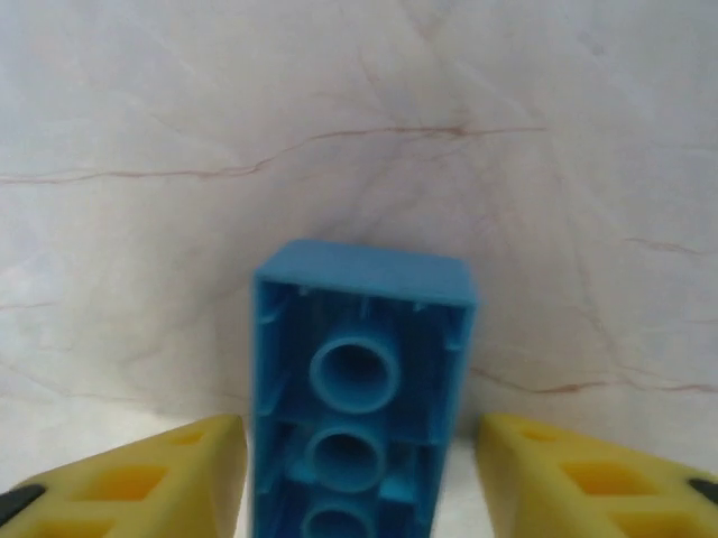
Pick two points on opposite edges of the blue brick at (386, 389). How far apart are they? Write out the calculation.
True size ≈ 3.1 cm
Endpoints: (255, 388), (459, 390)
Size in the image = √((459 − 255)² + (390 − 388)²) = 204 px
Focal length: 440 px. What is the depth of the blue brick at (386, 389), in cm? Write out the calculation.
Distance from the camera = focal length × true size / size in the image = 440 × 3.1 / 204 = 6.7 cm
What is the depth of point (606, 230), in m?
0.076
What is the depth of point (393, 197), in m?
0.079
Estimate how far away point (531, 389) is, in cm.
8.7
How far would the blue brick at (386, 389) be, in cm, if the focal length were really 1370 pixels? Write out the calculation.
Distance from the camera = focal length × true size / size in the image = 1370 × 3.1 / 204 = 20.8 cm
